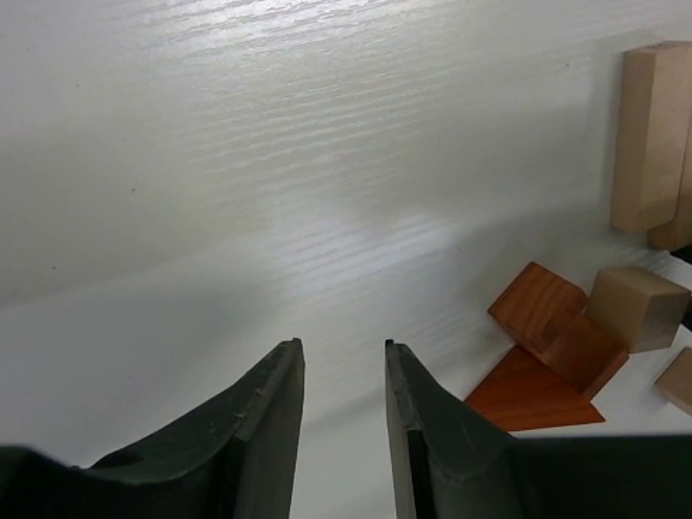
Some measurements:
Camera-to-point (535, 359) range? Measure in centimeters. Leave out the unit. 24.3
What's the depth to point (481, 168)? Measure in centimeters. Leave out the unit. 20.7
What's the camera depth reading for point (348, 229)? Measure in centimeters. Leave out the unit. 19.4
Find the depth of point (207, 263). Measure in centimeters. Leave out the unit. 17.7
